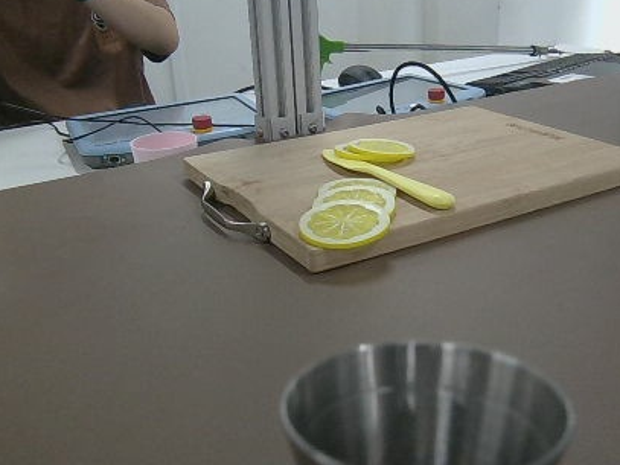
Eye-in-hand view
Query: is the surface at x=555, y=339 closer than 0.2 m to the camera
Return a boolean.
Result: false
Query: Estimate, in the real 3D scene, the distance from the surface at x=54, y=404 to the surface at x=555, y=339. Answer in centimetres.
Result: 24.9
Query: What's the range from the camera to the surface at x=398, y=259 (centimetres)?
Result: 45.9
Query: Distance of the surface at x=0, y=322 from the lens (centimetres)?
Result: 41.3
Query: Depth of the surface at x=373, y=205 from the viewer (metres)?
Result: 0.476
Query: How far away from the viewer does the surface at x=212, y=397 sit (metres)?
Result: 0.333
